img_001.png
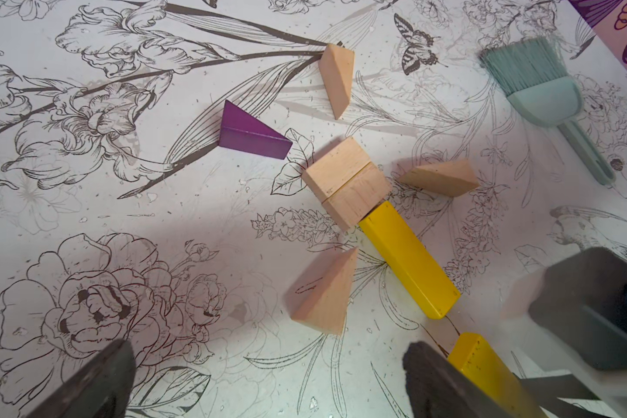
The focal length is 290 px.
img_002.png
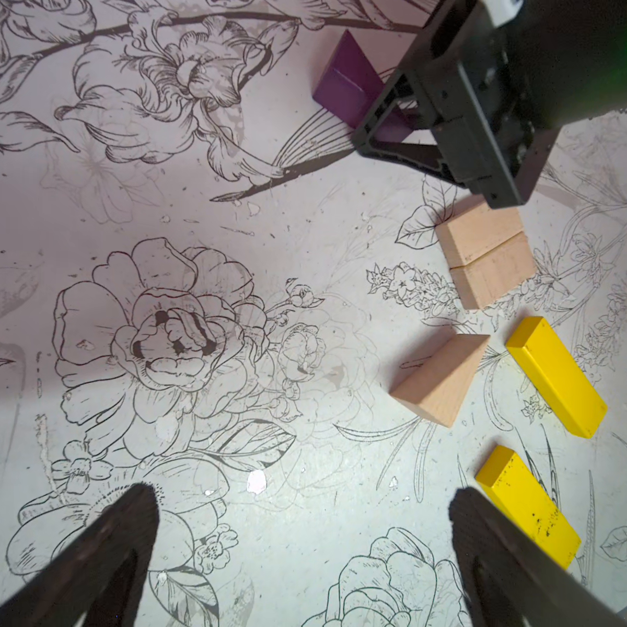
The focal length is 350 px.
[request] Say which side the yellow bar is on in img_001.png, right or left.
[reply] right
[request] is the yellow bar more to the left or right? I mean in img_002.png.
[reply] right
